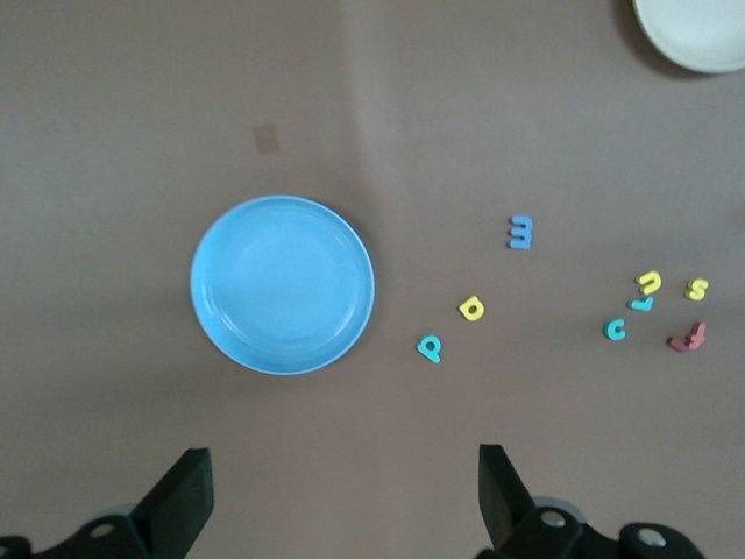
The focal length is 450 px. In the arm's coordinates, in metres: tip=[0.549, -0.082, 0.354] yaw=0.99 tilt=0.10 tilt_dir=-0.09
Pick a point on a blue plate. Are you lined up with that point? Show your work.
Blue plate: at (283, 280)
Going straight down, the gripper lands at: (352, 285)
Gap right in the image ≈ -0.077 m
Gap up in the image ≈ 0.008 m
Image right, in the arm's axes = (cos(yaw), sin(yaw)) = (cos(0.99), sin(0.99)) = (0.549, 0.836)
Image up, in the arm's axes = (-sin(yaw), cos(yaw)) = (-0.836, 0.549)
Move = gap right × image right + gap up × image up = -0.077 × (0.549, 0.836) + 0.008 × (-0.836, 0.549) = (-0.049, -0.060) m
Goal = tip + move = (0.549, -0.082) + (-0.049, -0.060) = (0.500, -0.142) m
Distance to move = √((-0.049)² + (-0.060)²) = 0.077 m
Lined up (within 0.02 m)? 0.077 ≥ 0.02, so no
